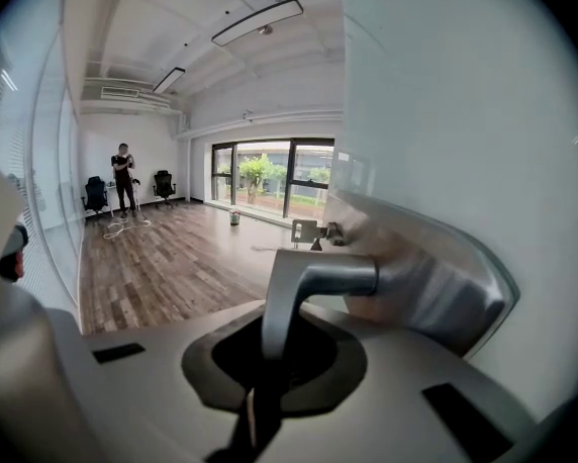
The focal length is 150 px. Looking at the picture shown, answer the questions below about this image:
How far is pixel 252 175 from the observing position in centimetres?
362.3

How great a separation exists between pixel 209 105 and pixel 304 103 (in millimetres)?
2771

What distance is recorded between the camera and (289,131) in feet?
8.801

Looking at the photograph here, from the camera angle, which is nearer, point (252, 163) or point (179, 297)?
point (179, 297)

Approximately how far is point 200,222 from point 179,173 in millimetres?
2882

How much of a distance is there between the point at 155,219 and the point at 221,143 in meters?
2.712

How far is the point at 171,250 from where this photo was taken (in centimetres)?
175.6

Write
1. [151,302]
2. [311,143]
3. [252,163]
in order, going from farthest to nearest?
[252,163], [311,143], [151,302]

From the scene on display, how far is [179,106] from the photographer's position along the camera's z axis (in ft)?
10.317

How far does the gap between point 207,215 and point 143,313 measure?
276.3 cm

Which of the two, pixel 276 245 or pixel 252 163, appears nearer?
pixel 276 245

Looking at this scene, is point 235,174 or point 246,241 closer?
point 246,241

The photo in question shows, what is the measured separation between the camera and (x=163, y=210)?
322.1 centimetres

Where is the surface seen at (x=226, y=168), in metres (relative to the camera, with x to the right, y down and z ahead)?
(-1.751, -1.801, 3.888)

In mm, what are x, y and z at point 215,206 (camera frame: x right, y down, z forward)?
(-2110, -711, 4041)

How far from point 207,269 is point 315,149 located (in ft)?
8.999

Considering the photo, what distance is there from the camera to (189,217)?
3.006m

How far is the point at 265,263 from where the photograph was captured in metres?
1.857

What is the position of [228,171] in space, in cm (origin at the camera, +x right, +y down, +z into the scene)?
(-168.0, -169.9, 388.4)

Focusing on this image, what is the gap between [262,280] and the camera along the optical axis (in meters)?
1.546

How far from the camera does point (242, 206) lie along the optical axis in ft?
13.127

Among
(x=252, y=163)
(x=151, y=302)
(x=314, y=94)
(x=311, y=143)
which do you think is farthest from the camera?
(x=252, y=163)

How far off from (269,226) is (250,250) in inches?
41.52
